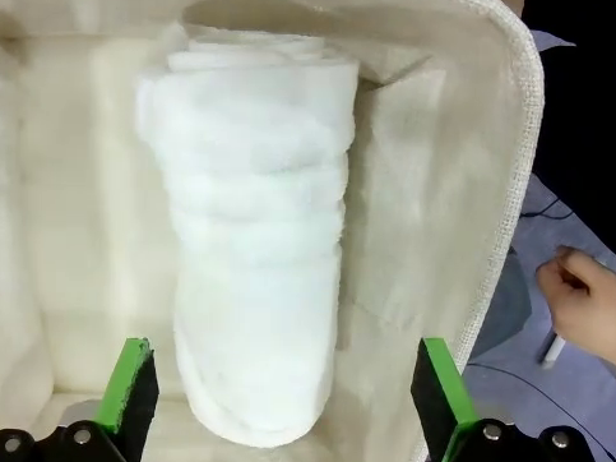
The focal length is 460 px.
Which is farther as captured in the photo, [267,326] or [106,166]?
[106,166]

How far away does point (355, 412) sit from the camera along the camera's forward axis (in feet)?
0.829

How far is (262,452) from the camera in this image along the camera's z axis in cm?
26.8

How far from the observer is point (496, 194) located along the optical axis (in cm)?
14.8

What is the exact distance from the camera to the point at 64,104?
8.07 inches

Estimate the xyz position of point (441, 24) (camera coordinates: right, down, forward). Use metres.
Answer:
(0.044, -0.068, 0.138)

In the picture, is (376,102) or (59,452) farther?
(376,102)

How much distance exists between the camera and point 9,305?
0.682 feet

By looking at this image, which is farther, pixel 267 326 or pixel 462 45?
pixel 267 326

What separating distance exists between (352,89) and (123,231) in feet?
0.486

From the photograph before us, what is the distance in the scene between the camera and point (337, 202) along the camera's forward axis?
7.29 inches

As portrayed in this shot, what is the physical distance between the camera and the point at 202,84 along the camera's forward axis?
0.489 feet

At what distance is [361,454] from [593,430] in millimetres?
2210

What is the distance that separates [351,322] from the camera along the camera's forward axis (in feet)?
0.835

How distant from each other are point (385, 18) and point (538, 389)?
189.7 centimetres

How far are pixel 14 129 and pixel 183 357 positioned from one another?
0.146 meters

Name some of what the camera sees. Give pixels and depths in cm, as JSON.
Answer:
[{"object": "white towel", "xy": [254, 257], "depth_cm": 18.1}]

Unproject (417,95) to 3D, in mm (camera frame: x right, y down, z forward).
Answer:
(51, -63, 203)
